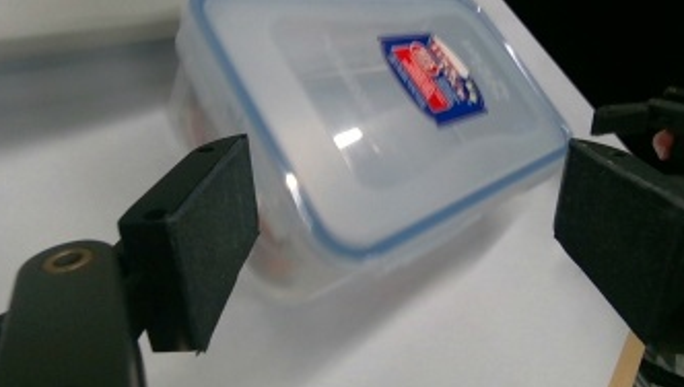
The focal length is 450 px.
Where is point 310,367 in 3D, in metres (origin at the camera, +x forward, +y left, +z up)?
(0.185, 0.012, -0.070)

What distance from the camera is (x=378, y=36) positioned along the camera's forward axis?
198mm

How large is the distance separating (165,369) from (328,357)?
63 mm

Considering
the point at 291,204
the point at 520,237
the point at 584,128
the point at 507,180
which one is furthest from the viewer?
the point at 584,128

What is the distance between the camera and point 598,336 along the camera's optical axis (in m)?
0.283

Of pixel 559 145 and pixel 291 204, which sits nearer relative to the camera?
pixel 291 204

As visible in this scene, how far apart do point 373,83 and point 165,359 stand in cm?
12.8

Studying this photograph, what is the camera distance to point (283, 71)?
0.163m

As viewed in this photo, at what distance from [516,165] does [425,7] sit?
97 millimetres

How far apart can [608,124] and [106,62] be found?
0.334 meters

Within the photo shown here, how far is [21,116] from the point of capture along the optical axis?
180 millimetres

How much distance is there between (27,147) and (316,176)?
0.373 ft

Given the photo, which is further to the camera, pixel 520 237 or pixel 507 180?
pixel 520 237

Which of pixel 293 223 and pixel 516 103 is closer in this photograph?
pixel 293 223

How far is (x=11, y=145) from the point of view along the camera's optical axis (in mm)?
174

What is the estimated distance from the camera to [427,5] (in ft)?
0.760

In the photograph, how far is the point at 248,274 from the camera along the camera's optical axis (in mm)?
192

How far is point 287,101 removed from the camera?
0.515 feet

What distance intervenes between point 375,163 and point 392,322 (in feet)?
0.292

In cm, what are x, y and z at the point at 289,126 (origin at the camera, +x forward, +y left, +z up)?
(15.2, 1.7, 2.3)

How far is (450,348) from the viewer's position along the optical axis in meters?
0.221

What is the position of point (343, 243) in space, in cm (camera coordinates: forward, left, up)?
(14.1, -0.1, -1.6)

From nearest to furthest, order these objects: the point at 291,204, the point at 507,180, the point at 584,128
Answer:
the point at 291,204 → the point at 507,180 → the point at 584,128
